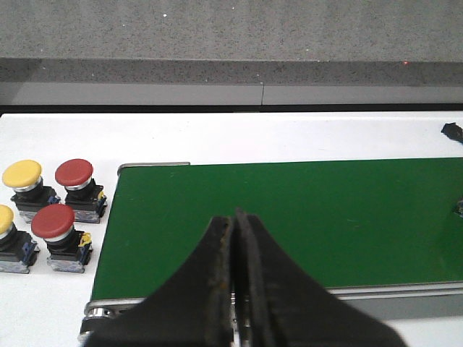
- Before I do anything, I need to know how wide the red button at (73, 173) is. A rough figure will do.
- I'd estimate 4 centimeters.
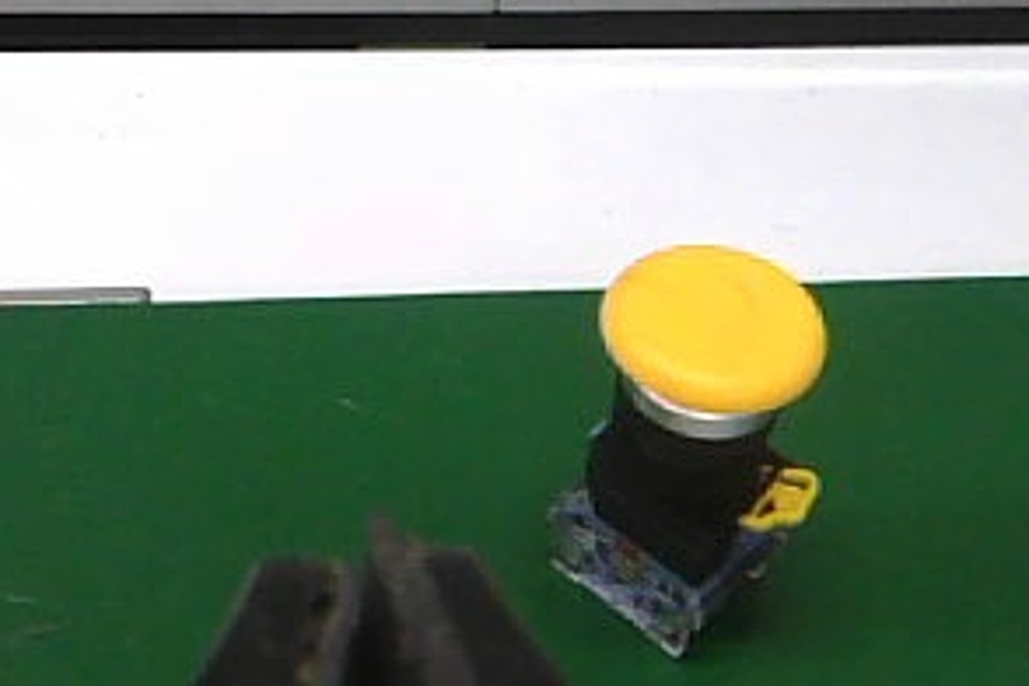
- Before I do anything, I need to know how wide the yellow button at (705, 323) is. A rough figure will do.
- I'd estimate 4 centimeters.
